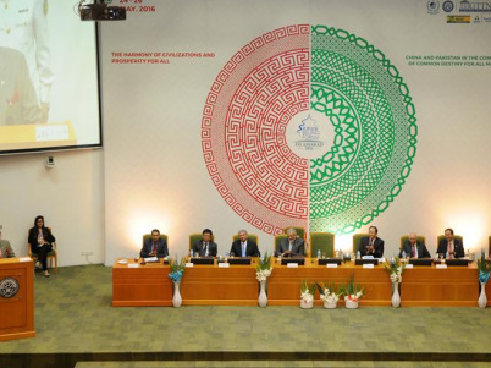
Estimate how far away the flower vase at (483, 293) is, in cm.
1087.5
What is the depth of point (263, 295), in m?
10.859
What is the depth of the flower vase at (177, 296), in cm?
1082.0
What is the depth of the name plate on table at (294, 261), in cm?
1103.1
